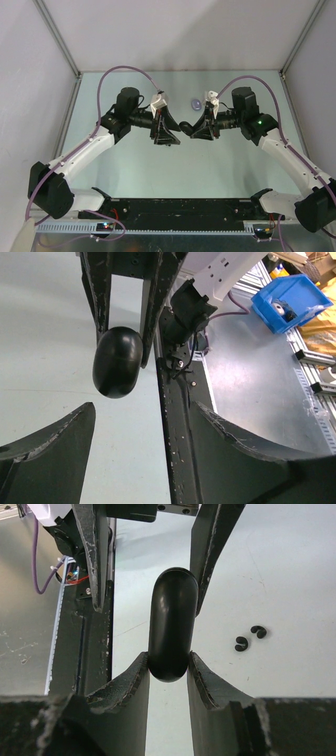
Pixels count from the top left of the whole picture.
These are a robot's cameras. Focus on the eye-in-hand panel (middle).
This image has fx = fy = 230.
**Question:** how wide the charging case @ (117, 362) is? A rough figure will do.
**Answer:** 24 millimeters

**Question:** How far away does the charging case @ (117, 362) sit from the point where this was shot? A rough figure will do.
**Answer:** 110 millimeters

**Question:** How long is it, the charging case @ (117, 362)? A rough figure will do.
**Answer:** 38 millimeters

